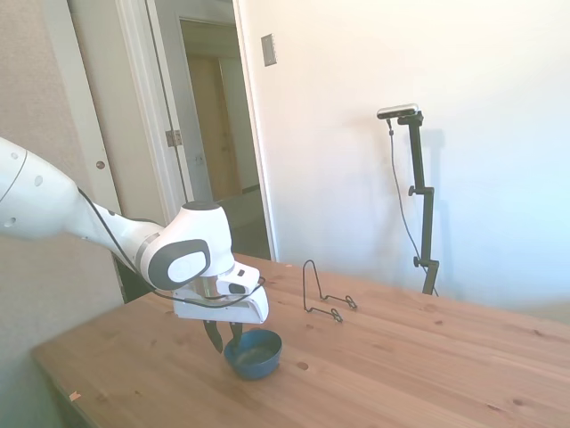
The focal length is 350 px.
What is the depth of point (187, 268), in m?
0.59
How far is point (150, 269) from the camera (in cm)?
56.0
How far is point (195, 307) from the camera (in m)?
0.72
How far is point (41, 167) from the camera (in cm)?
42.8
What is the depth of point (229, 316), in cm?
70.9
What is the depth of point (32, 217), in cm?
41.7
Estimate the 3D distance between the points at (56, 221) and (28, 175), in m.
0.07
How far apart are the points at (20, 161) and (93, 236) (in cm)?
20.4
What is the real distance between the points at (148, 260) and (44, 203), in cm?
17.9
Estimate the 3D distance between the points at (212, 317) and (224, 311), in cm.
3.6
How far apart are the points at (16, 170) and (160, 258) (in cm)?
22.7
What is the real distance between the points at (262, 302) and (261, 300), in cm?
0.5
